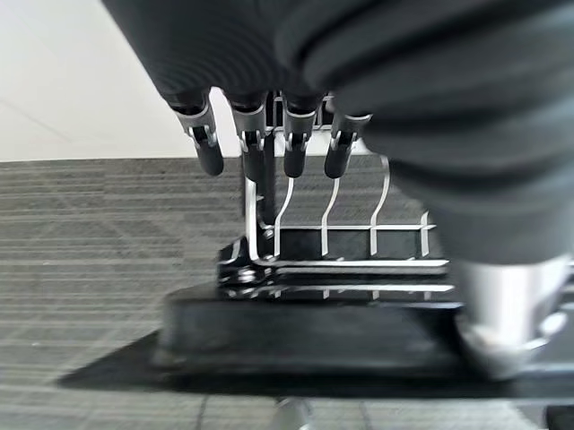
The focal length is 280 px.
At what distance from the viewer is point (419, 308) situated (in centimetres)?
10.9

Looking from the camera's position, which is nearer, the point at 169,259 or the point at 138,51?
the point at 138,51

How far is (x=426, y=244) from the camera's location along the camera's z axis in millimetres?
193

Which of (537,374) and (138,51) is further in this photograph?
(537,374)

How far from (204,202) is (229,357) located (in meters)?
0.613

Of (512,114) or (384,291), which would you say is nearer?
(512,114)

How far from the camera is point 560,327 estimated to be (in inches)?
4.17

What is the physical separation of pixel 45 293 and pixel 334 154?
32.97 inches

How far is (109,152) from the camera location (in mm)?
666

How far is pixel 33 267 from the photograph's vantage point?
674mm

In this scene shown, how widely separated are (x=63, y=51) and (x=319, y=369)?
0.468 m

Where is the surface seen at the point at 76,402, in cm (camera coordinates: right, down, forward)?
(-50.8, 40.6, 64.2)

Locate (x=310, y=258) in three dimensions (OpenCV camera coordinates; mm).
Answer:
(12, 19, 186)

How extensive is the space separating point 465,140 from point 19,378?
0.987 metres

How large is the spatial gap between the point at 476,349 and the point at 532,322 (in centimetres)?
2.1

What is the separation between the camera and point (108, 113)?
49.1cm

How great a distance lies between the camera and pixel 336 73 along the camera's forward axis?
6.0 cm

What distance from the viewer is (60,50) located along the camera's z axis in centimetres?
33.9

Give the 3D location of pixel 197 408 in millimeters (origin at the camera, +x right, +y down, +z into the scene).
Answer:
(-220, 412, 636)

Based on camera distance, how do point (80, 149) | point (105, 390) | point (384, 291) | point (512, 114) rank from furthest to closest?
point (80, 149)
point (384, 291)
point (105, 390)
point (512, 114)

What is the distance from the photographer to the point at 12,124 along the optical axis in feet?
1.710

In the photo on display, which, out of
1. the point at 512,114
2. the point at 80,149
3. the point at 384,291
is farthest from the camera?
the point at 80,149

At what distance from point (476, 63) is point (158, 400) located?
2.644 ft
